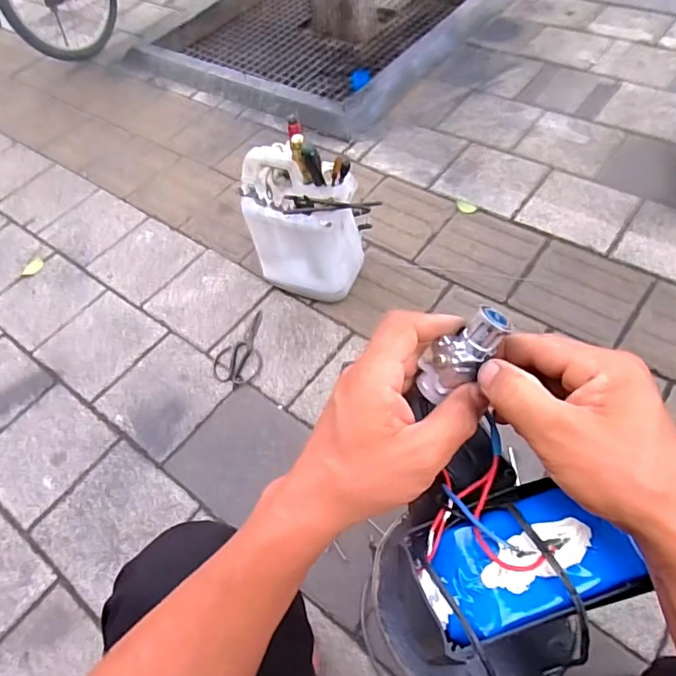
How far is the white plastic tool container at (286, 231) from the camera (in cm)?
113.4
